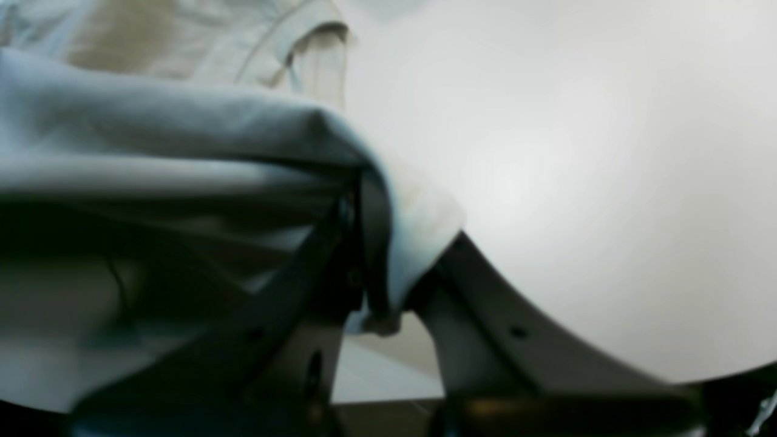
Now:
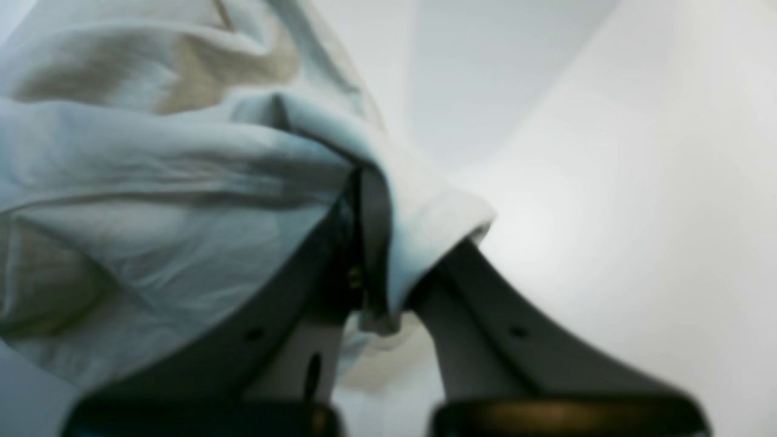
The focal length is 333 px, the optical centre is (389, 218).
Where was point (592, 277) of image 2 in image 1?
[525, 96]
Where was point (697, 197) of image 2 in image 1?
[606, 26]
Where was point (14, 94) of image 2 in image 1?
out of view
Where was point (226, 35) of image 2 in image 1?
out of view
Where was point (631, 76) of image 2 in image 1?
out of view
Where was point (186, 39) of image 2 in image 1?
out of view
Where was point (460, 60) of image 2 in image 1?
out of view
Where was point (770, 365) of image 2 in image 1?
[703, 163]
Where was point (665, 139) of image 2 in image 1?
out of view
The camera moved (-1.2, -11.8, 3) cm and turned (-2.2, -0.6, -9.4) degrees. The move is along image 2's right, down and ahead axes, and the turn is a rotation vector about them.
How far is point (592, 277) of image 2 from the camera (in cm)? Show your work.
In image 1: (525, 96)
Lens distortion: small
Corrected for the turn = (525, 96) rotated by (2.2, 0.6, 9.4) degrees = (550, 105)
Disparity in y = 105 − 277 = -172 px
Pixels from centre = 105 − 218 = -113 px
Depth = (focal length × move down − pixels from centre × move ahead) ÷ disparity = (333 × (-11.8) − (-113) × 3) ÷ (-172) = (-3929.4 − (-339)) ÷ (-172) = -3590.4 ÷ (-172) = 20.9 cm
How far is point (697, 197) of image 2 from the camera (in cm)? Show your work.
In image 1: (606, 26)
Lens distortion: small
Corrected for the turn = (606, 26) rotated by (2.2, 0.6, 9.4) degrees = (646, 47)
Disparity in y = 47 − 197 = -150 px
Pixels from centre = 47 − 218 = -171 px
Depth = (focal length × move down − pixels from centre × move ahead) ÷ disparity = (333 × (-11.8) − (-171) × 3) ÷ (-150) = (-3929.4 − (-513)) ÷ (-150) = -3416.4 ÷ (-150) = 22.8 cm
